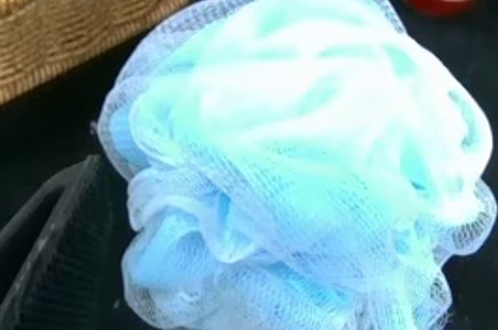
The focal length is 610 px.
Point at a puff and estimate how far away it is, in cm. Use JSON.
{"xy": [295, 175], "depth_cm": 17.6}
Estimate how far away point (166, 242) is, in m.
0.192
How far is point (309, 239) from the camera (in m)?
0.175
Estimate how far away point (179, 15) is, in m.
0.213
